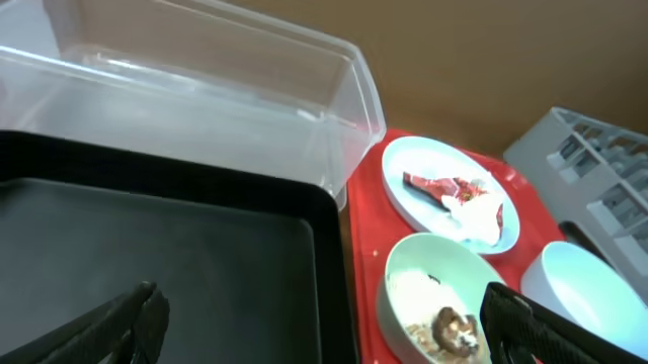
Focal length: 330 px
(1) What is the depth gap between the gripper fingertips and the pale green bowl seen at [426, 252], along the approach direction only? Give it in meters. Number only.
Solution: 0.172
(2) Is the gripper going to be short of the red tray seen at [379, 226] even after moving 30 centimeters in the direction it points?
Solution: No
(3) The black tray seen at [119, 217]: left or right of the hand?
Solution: left
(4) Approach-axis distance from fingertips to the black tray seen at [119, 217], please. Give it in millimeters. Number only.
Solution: 145
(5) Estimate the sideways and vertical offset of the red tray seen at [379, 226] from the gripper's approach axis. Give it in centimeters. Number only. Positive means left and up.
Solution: [-5.7, -11.8]
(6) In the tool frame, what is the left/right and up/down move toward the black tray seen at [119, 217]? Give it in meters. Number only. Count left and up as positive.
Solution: [0.159, -0.064]
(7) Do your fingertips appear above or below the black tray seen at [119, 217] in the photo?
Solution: Below
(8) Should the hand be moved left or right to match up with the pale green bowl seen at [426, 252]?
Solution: right
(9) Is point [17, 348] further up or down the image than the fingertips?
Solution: Down
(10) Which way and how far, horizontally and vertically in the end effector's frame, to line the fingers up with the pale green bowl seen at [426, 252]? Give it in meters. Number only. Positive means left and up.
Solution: [-0.094, -0.117]
